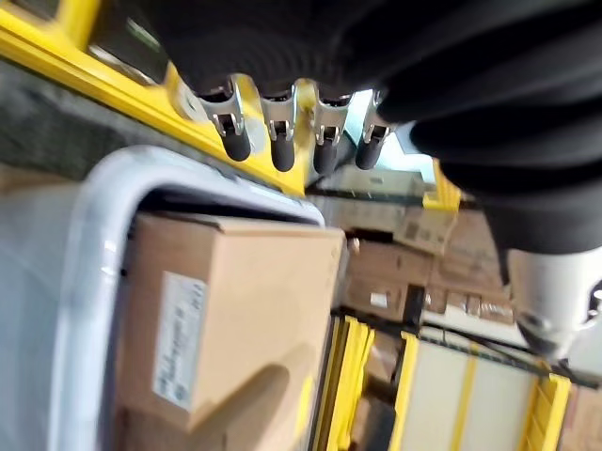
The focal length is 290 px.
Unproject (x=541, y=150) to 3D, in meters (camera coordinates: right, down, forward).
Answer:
(0.066, -0.026, 0.083)

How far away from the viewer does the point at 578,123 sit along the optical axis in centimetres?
6.9

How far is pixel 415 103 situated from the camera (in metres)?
0.065

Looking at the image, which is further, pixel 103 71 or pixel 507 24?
pixel 103 71

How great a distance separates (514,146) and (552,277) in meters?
0.121

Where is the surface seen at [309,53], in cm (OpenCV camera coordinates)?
(0.1, -4.0, 6.2)

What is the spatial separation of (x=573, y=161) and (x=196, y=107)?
59.0 cm

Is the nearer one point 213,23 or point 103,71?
point 213,23

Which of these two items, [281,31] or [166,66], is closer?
[281,31]

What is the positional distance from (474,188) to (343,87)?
89mm

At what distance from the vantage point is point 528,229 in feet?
0.465

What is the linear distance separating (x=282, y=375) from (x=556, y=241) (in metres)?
0.346

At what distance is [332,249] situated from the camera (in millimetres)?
465

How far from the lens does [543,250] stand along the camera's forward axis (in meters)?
0.153

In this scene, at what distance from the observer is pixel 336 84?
0.068m

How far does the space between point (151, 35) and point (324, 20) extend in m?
0.525

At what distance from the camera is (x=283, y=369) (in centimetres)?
39.6

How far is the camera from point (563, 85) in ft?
0.188

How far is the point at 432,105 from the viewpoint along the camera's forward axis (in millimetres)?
64

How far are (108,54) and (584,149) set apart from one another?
1.787 ft

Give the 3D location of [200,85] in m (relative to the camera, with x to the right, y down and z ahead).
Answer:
(-0.030, -0.044, 0.083)
